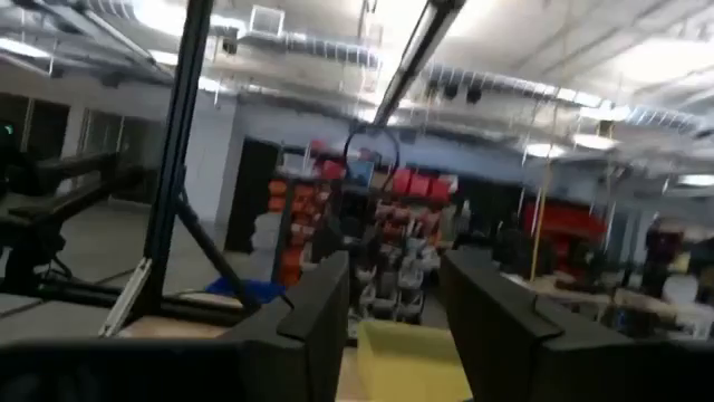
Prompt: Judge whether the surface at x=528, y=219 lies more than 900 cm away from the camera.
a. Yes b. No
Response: b.

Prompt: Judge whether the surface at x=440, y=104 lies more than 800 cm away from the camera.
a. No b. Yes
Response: a.

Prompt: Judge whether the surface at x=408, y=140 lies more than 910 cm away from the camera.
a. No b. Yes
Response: a.

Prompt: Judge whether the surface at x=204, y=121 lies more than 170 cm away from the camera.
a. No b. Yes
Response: b.

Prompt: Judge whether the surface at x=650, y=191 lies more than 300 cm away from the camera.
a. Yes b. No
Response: a.

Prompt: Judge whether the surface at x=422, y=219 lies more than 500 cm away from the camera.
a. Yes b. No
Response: b.

